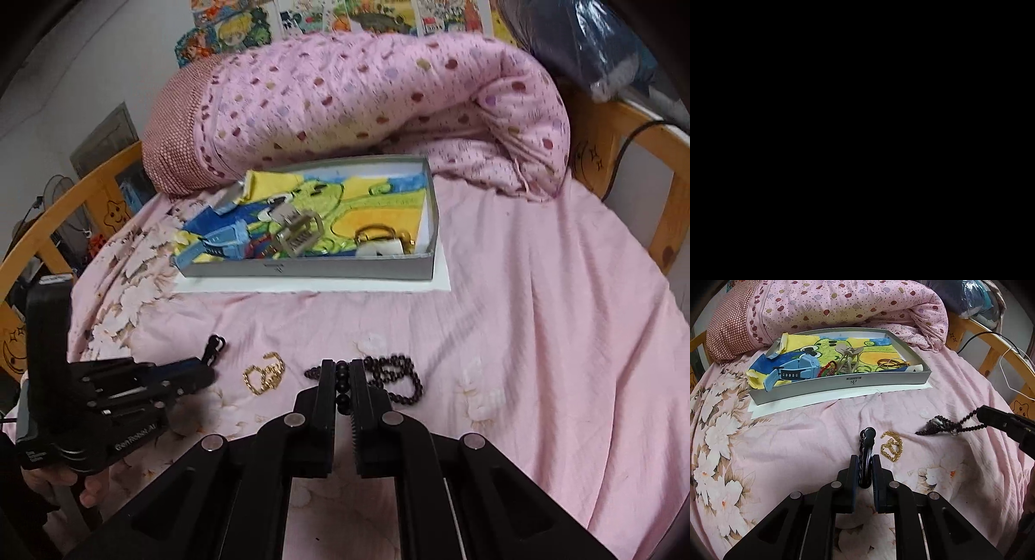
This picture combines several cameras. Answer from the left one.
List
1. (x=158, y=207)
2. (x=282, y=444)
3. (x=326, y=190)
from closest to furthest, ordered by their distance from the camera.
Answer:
(x=282, y=444)
(x=326, y=190)
(x=158, y=207)

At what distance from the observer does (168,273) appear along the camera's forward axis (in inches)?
14.26

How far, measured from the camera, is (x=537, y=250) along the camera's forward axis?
0.766 feet

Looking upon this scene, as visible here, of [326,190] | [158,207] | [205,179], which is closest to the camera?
[326,190]

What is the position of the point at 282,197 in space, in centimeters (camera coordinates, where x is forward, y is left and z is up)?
(43.5, 10.1, 18.3)

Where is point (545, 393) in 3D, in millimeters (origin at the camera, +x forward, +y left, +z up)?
(142, -150, -68)

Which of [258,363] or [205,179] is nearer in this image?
[258,363]

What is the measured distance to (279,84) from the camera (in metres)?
0.349

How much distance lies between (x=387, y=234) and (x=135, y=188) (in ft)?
6.174

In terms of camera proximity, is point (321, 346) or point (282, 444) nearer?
point (282, 444)

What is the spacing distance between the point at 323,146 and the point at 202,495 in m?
0.473

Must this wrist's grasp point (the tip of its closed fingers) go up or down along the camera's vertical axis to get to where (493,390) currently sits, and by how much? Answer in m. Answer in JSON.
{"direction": "down", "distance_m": 0.029}

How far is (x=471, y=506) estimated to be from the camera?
40 mm

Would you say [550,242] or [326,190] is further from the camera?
[326,190]

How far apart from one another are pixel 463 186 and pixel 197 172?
544 millimetres

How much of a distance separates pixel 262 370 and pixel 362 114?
0.369 meters

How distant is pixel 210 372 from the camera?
20.0 cm

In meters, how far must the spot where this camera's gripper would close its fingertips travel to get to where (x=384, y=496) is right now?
0.096

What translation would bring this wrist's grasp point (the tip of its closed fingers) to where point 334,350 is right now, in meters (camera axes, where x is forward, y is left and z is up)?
(0.096, 0.006, -0.007)

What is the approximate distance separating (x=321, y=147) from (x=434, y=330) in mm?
363

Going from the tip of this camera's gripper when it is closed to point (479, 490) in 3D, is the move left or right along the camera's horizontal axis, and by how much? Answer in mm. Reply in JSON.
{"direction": "right", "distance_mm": 29}

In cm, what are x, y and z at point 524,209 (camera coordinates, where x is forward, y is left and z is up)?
(28.9, -25.8, 12.8)

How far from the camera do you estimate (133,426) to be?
10.5 centimetres

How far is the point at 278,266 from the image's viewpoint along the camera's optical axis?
280 millimetres

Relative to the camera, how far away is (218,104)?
1.291 ft

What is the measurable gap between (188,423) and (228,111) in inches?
21.28

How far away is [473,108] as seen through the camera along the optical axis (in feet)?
0.998
